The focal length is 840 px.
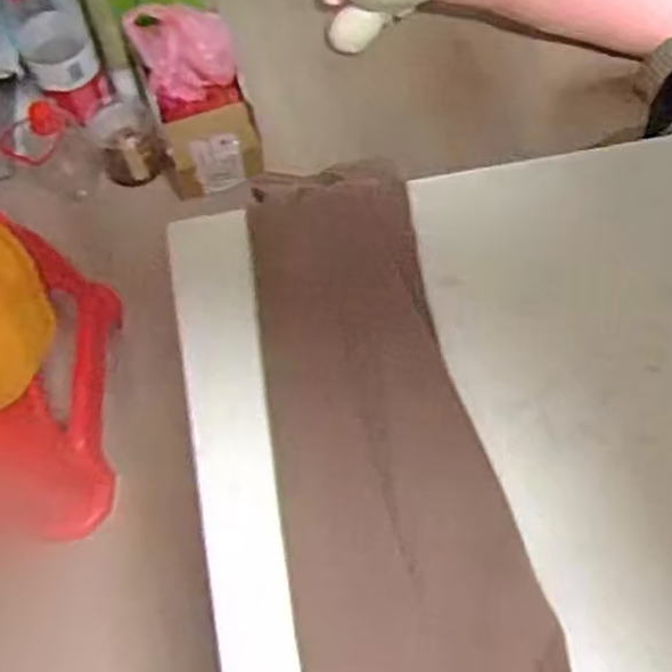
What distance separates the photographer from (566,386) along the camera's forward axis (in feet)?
1.829

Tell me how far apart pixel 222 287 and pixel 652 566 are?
324mm

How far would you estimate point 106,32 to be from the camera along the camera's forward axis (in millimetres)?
1073

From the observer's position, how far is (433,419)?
0.558 meters

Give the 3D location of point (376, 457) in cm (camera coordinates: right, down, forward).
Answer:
(2.7, 7.9, 54.6)

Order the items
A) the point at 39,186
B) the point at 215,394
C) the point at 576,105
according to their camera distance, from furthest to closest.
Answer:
the point at 576,105
the point at 39,186
the point at 215,394

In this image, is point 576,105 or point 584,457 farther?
point 576,105

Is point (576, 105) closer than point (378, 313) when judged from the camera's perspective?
No

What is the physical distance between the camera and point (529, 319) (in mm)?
571

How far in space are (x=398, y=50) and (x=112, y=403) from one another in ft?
2.222

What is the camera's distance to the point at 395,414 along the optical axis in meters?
0.559

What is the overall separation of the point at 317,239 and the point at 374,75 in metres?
0.794

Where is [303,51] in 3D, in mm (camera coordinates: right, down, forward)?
(-49, -434, 1265)

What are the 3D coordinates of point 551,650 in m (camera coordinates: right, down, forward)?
(0.122, 0.178, 0.475)

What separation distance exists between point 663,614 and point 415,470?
0.168 meters

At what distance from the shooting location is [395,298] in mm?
577

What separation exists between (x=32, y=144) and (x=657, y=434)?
858 millimetres

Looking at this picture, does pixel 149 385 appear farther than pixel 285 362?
Yes

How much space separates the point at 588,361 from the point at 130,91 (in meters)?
0.790

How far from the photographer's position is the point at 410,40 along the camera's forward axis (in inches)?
50.07

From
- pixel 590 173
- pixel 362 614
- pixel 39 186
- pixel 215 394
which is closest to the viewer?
pixel 362 614

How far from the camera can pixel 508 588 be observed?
0.498m

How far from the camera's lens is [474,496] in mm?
534
